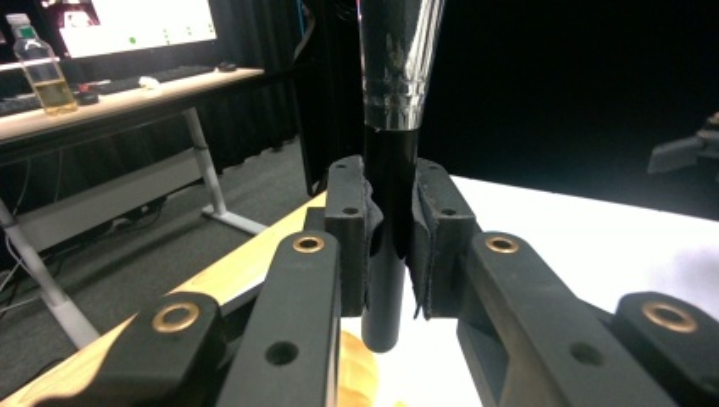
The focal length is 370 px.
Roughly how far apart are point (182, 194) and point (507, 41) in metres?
2.04

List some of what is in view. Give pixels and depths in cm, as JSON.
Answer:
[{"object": "bottle", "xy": [39, 72], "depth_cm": 95.5}, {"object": "stick", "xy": [385, 280], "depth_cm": 11.0}]

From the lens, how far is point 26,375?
1150 mm

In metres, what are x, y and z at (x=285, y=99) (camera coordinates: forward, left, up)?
(2.651, 0.533, 0.754)

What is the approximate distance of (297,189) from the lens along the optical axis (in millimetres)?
2148

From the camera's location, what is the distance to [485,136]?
841 mm

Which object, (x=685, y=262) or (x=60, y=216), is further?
(x=60, y=216)

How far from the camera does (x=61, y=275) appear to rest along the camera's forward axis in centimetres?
157.3

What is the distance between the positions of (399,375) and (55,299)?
1.58 metres

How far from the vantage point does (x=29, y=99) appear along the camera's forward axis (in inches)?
44.25

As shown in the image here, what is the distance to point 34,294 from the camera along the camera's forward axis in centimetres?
149.4

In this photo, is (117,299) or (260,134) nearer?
(117,299)

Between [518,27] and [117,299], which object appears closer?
[518,27]

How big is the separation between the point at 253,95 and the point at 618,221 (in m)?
2.34

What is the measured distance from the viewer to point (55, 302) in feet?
4.48

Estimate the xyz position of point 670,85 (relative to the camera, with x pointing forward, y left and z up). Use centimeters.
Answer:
(58.5, -49.8, 18.9)

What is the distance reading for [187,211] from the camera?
202.4 centimetres

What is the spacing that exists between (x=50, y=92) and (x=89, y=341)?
795mm
